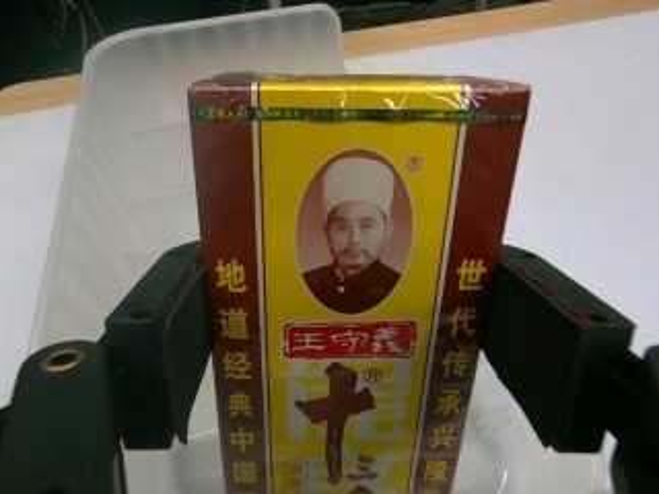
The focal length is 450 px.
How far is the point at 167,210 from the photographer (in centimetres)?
19.1

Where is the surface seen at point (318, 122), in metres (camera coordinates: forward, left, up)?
(0.073, 0.002, 0.020)

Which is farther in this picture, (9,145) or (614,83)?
(614,83)

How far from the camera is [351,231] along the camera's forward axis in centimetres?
8.0

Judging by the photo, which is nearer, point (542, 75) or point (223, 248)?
point (223, 248)

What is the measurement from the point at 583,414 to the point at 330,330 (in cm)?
4.3

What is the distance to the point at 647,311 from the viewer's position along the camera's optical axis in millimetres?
218

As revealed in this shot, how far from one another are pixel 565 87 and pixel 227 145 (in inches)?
13.69

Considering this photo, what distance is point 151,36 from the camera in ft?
0.691

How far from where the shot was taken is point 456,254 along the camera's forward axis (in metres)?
0.083

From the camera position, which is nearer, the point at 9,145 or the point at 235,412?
the point at 235,412

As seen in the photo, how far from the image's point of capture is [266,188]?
0.249 feet

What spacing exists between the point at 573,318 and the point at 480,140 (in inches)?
1.24

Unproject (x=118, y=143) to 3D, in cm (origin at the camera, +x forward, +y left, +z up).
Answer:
(19.4, 9.5, 4.7)

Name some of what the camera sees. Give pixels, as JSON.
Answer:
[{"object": "tray", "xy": [165, 124]}]

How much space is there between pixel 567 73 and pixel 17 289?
40.6 centimetres

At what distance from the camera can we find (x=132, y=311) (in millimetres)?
66

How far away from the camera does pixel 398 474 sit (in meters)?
0.102
